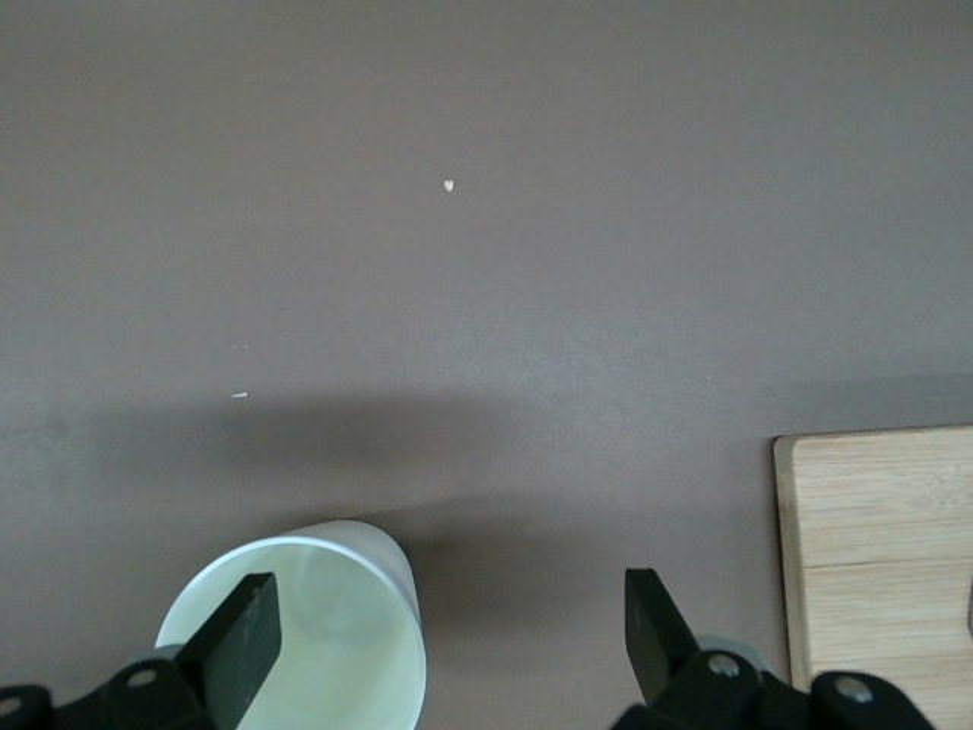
Operator: How much do I need to move up or down, in my own frame, to center the gripper on the cup seen at (350, 669)?
Robot: Down by 6.7 cm.
Operator: Which way is the wooden cutting board seen at (876, 505) from the fingertips, left or right, and how far?
Robot: Right by 17.1 cm.
Operator: Figure out whether the cup seen at (350, 669) lies left or right of the hand.
Robot: Left.
Operator: Is the wooden cutting board seen at (876, 505) still farther away than 4 cm along the line the tool tip is pointing? Write 1 for yes and 0 for no.
Robot: 1
Operator: How far is the cup seen at (350, 669) in front of your fingers, counting only the direction they point?
Robot: About 6.0 cm.
